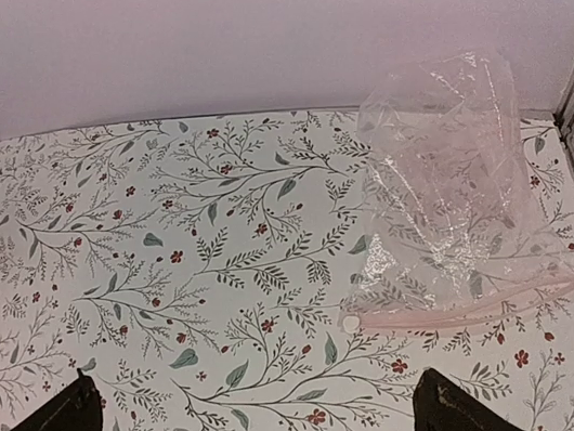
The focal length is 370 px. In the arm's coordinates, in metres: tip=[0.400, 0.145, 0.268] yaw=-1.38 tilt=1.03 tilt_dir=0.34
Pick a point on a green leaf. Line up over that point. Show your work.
Green leaf: pixel (188, 357)
Going straight down, the gripper lands at: (328, 410)
Offset right in the picture ≈ -0.142 m
Offset up in the picture ≈ 0.061 m
Picture right, in the arm's axes = (cos(yaw), sin(yaw)) = (cos(-1.38), sin(-1.38)) = (0.190, -0.982)
Picture up, in the arm's axes = (-sin(yaw), cos(yaw)) = (0.982, 0.190)
Move = offset right × picture right + offset up × picture up = -0.142 × (0.190, -0.982) + 0.061 × (0.982, 0.190) = (0.033, 0.151) m
Target = tip + move = (0.400, 0.145) + (0.033, 0.151) = (0.433, 0.296) m
Distance to move = √(0.033² + 0.151²) = 0.155 m
Already lined up (within 0.02 m)? 0.155 ≥ 0.02, so no
